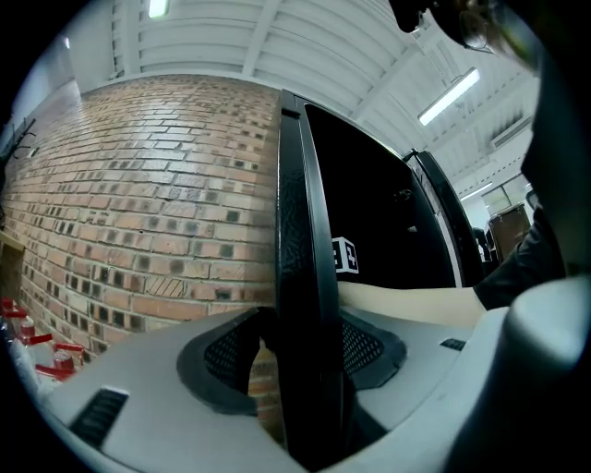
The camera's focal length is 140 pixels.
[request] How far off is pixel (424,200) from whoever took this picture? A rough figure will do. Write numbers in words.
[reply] twenty-six centimetres
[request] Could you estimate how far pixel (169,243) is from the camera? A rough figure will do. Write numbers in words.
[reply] thirty-two centimetres
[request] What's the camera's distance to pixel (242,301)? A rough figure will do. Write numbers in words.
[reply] thirty-six centimetres
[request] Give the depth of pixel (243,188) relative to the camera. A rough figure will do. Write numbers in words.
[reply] forty-eight centimetres
